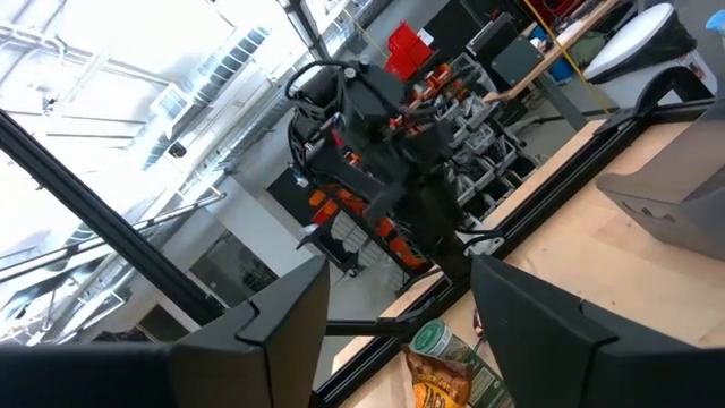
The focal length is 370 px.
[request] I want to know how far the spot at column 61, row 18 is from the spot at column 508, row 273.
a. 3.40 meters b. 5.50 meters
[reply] a.
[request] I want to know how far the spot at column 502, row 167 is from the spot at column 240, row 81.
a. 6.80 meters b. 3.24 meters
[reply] b.
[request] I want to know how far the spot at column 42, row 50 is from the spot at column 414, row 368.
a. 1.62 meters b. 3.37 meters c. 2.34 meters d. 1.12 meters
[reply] b.
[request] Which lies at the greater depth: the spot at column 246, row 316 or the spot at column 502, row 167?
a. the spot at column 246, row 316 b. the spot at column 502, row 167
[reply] b.
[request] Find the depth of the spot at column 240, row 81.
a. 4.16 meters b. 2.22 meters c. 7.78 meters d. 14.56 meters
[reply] a.
